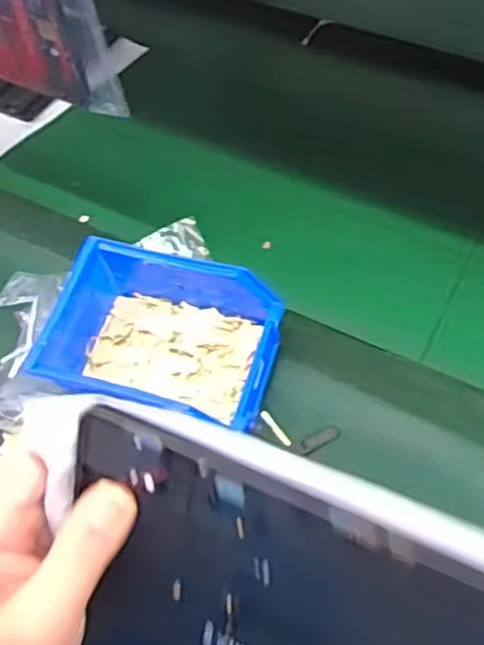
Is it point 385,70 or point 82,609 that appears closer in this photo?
point 82,609

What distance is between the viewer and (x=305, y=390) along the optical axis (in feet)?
1.59

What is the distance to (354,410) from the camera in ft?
1.56

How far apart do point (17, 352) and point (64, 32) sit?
219 mm

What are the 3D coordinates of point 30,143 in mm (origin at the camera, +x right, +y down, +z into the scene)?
(-216, -184, 706)

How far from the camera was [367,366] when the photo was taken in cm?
48.3

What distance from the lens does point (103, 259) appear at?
507 mm

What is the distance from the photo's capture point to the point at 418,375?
0.48 metres

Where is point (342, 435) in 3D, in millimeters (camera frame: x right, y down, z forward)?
(69, 78, 472)

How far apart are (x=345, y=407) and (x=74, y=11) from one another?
304 millimetres

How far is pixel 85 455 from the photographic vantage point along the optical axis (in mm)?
232

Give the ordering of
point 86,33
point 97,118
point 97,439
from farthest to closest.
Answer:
point 97,118 → point 86,33 → point 97,439

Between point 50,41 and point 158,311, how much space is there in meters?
0.20

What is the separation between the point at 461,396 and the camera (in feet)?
1.54

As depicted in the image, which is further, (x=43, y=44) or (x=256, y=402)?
(x=256, y=402)

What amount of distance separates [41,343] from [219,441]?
26.6cm

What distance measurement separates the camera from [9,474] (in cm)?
24.0

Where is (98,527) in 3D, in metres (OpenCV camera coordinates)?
(-0.048, 0.068, 0.235)

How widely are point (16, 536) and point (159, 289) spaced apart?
12.12 inches

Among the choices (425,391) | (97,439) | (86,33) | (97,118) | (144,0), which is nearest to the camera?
(97,439)

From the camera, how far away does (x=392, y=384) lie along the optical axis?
476mm

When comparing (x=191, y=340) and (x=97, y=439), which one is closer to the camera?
(x=97, y=439)

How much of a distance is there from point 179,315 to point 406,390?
0.574ft
